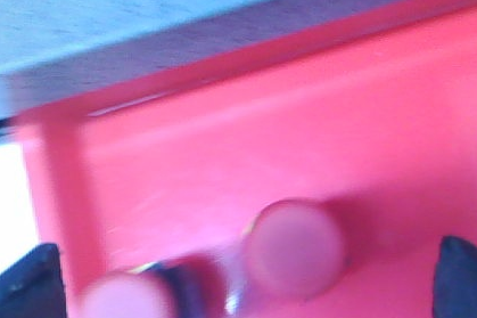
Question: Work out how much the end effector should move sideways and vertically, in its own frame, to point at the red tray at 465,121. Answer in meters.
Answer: You'd move 0.107 m to the right and 0.026 m down.

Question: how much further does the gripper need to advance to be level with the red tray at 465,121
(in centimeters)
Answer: 17.5 cm or so.

